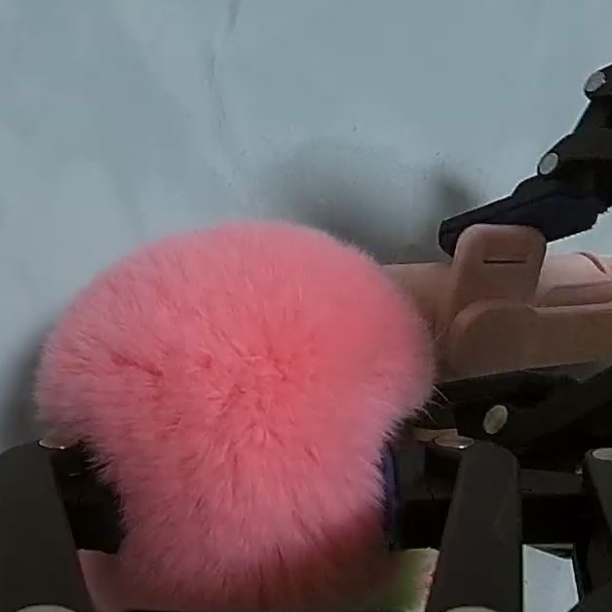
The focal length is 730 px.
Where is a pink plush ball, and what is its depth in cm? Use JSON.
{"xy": [238, 373], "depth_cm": 10.2}
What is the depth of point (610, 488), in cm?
8.3
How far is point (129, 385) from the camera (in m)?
0.101
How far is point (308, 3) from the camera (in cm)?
26.7
